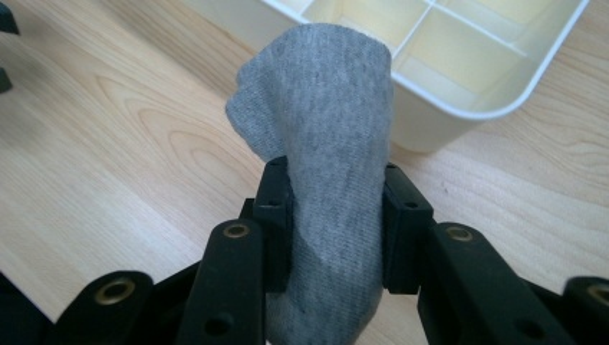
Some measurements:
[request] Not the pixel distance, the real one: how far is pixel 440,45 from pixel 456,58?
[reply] I get 1.4 cm.
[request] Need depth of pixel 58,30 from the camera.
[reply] About 24.3 cm from the camera.
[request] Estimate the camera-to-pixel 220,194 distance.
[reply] Around 20.6 cm.
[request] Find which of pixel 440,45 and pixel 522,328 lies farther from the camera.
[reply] Pixel 440,45 sits farther back.
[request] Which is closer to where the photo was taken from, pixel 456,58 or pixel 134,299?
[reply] It looks like pixel 134,299 is nearer.
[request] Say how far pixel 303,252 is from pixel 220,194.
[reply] Just about 13.9 cm.
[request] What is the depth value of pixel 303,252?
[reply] It's about 7.9 cm away.
